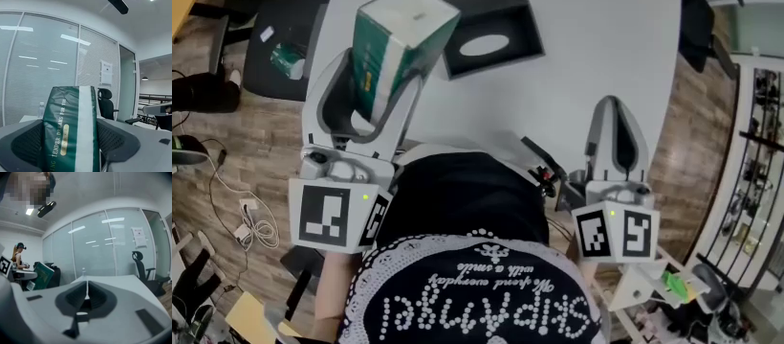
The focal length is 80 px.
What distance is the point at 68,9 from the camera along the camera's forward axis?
1.251 metres

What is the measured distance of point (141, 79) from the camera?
15.207ft

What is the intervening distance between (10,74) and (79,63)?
111.8 centimetres

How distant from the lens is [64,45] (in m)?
1.207

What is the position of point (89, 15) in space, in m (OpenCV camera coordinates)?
(0.171, -1.627, 1.515)

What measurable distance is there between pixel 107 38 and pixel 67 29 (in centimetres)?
98.7

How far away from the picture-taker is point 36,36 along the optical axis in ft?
3.188

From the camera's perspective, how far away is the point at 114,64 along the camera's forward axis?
1802 mm

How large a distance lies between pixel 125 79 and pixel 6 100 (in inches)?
114.76

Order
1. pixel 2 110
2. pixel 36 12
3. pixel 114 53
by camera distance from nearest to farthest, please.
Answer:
pixel 2 110
pixel 36 12
pixel 114 53

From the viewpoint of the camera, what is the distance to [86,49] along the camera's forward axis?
1.427 meters

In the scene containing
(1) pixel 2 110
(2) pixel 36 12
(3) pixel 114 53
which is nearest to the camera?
(1) pixel 2 110

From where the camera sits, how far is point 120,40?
6.445 ft

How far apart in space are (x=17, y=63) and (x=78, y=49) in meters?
1.026

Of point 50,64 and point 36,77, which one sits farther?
point 50,64

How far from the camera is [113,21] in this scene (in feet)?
6.229

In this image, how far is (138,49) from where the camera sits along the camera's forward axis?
2.409 metres

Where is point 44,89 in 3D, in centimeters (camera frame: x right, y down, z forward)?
(-60.2, 4.8, 105.9)

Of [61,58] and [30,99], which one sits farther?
[61,58]

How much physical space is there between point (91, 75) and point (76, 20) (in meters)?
1.182

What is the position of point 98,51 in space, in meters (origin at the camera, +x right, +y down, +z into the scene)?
(0.283, -0.704, 1.575)

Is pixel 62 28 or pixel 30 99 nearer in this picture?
pixel 30 99

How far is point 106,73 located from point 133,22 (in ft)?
8.666
